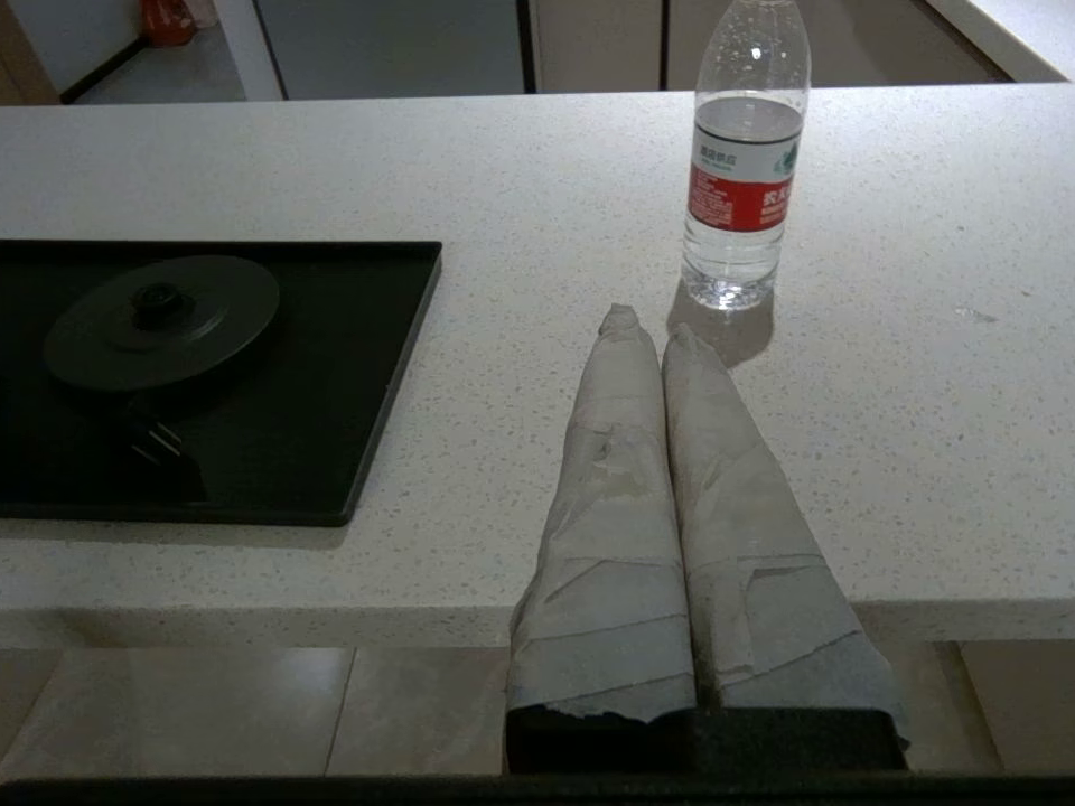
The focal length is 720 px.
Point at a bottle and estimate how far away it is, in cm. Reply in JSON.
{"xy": [755, 76], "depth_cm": 37.6}
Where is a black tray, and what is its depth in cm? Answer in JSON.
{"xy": [282, 432], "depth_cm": 39.0}
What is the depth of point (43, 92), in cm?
222.4
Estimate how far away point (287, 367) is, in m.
0.427
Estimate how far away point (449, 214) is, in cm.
55.8
